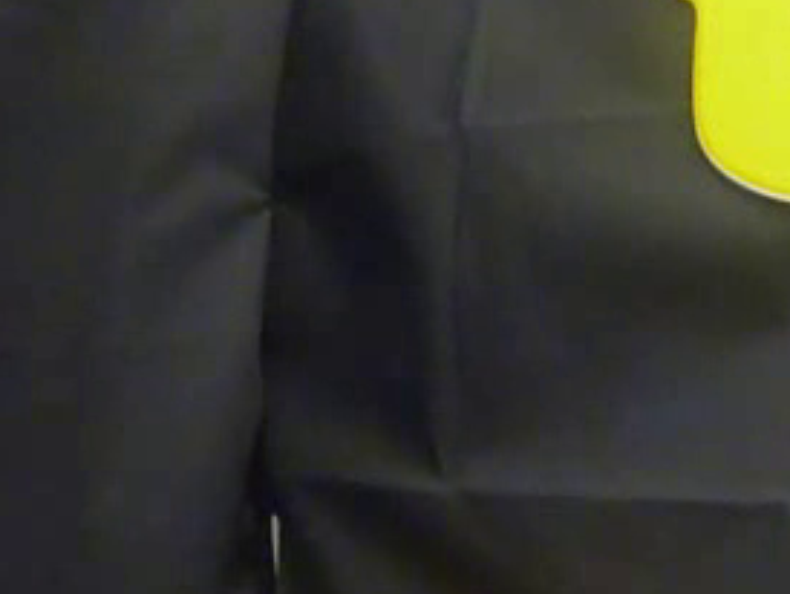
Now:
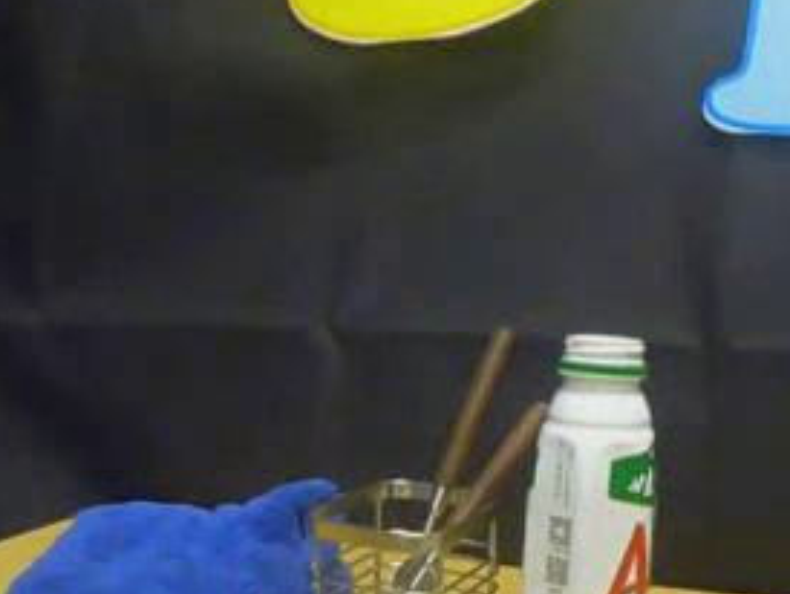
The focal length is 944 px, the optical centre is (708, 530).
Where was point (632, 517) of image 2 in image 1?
out of view
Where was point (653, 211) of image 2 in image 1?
out of view
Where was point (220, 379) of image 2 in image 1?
[691, 546]
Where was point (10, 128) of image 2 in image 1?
[363, 274]
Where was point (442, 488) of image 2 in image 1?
out of view
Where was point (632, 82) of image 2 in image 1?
out of view
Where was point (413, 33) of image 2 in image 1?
out of view
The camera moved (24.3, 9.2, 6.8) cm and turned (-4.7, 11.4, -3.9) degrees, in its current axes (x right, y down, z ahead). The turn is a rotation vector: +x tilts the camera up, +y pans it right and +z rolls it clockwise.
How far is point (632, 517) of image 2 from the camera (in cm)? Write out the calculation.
Match in image 1: out of view, so can't triangulate
Depth by eye ≈ 42.3 cm
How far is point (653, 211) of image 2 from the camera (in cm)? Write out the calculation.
Match in image 1: out of view, so can't triangulate
Depth by eye ≈ 64.9 cm
